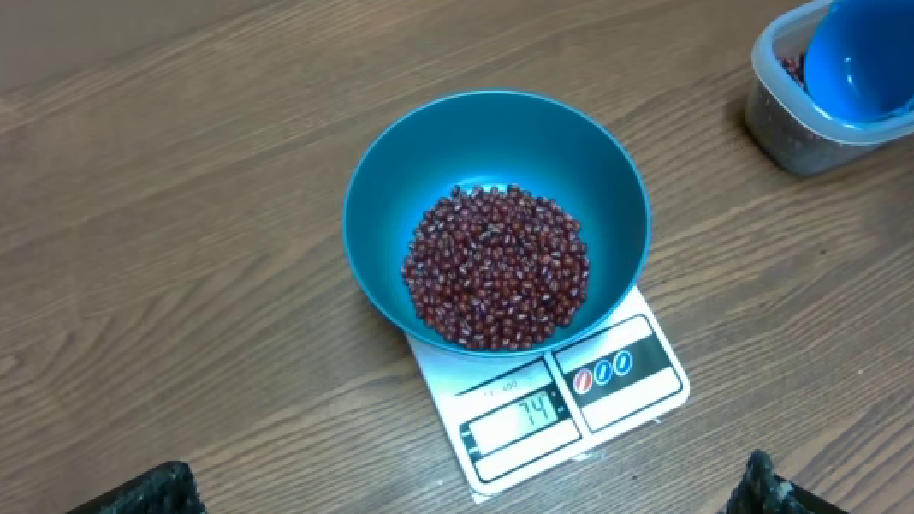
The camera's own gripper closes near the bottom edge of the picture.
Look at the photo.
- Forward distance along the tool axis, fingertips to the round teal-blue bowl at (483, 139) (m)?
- About 0.299 m.
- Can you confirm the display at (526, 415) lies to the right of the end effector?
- yes
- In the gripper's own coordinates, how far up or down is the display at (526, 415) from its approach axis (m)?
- 0.144 m down.
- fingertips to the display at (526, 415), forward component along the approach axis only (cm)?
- 20.6 cm.
